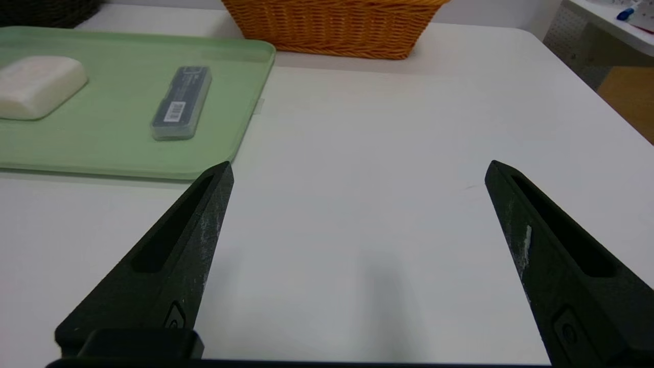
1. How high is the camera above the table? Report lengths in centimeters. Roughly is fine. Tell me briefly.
The camera is 19 centimetres above the table.
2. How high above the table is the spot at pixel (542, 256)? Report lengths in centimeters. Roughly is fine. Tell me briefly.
Measured up from the table, the spot at pixel (542, 256) is at 12 centimetres.
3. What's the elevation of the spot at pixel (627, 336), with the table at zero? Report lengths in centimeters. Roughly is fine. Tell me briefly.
The spot at pixel (627, 336) is 13 centimetres above the table.
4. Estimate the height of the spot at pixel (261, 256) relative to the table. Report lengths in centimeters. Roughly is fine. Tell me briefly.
Measured up from the table, the spot at pixel (261, 256) is at 0 centimetres.
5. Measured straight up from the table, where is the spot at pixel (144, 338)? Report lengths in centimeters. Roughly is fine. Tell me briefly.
The spot at pixel (144, 338) is 13 centimetres above the table.
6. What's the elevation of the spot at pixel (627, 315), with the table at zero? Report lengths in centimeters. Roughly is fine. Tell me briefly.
Measured up from the table, the spot at pixel (627, 315) is at 13 centimetres.
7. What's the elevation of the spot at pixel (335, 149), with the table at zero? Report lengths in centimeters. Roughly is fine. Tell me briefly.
Relative to the table, the height of the spot at pixel (335, 149) is 0 centimetres.
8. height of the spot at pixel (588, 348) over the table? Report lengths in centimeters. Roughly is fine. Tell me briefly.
The spot at pixel (588, 348) is 12 centimetres above the table.
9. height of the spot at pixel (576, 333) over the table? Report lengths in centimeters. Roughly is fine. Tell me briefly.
Measured up from the table, the spot at pixel (576, 333) is at 12 centimetres.
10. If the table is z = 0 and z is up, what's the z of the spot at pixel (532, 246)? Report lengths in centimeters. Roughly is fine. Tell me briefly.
The spot at pixel (532, 246) is 12 centimetres above the table.
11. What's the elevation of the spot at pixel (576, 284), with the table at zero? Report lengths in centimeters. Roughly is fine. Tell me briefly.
Relative to the table, the height of the spot at pixel (576, 284) is 13 centimetres.
